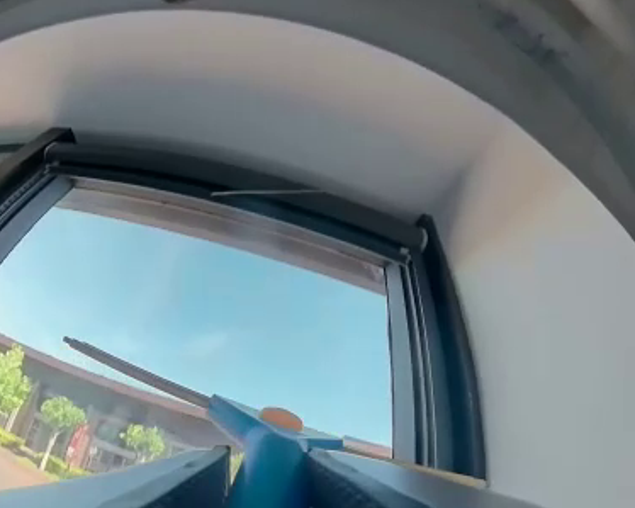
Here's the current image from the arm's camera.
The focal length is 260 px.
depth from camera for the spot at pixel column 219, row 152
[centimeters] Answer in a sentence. The spot at pixel column 219, row 152 has a depth from the camera of 52.7 cm.
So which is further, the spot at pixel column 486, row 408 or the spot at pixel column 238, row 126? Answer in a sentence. Of the spot at pixel column 486, row 408 and the spot at pixel column 238, row 126, the more remote from the camera is the spot at pixel column 238, row 126.
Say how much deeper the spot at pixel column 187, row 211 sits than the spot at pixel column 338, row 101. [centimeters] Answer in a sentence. From the camera, the spot at pixel column 187, row 211 is more distant than the spot at pixel column 338, row 101 by 7.3 cm.
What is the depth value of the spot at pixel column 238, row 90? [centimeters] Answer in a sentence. The camera's distance to the spot at pixel column 238, row 90 comes out to 44.9 cm.
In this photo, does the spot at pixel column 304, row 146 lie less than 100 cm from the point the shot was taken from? yes
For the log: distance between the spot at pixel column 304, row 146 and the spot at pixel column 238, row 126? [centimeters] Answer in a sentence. The estimated distance from the spot at pixel column 238, row 126 to the spot at pixel column 304, row 146 is 13.6 cm.
